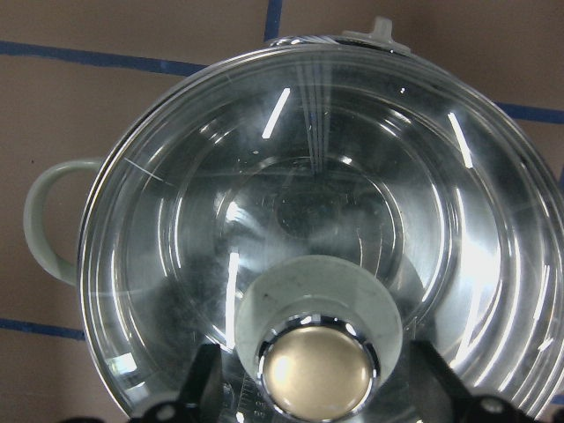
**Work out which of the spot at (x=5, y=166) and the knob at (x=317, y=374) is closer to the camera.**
knob at (x=317, y=374)

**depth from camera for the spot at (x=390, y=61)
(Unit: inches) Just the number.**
6.5

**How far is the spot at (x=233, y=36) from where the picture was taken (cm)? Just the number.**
30.4

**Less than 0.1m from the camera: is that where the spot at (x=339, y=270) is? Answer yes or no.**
no

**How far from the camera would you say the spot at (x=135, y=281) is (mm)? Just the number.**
205

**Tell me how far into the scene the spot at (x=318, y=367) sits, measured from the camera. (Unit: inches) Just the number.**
5.6

